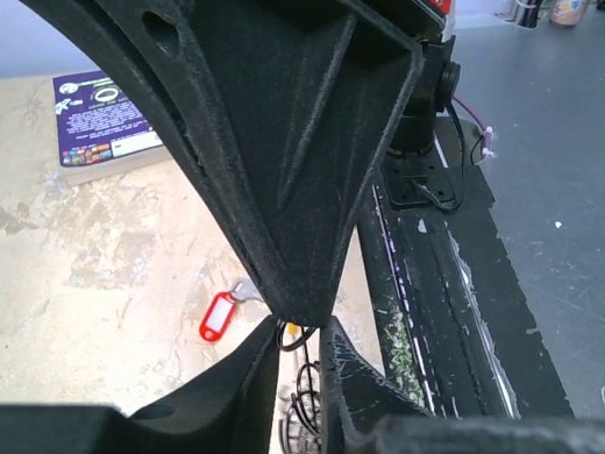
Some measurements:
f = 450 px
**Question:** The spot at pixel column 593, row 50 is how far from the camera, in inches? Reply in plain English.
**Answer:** Roughly 25.5 inches.

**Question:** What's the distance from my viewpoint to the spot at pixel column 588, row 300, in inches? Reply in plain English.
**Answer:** That's 15.7 inches.

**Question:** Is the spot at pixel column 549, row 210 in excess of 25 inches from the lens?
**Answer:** nope

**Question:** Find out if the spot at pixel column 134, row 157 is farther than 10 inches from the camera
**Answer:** yep

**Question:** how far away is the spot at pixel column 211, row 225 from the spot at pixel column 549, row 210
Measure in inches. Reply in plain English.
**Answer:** Straight line: 14.2 inches.

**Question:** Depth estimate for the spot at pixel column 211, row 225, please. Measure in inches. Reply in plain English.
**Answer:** Roughly 19.4 inches from the viewpoint.

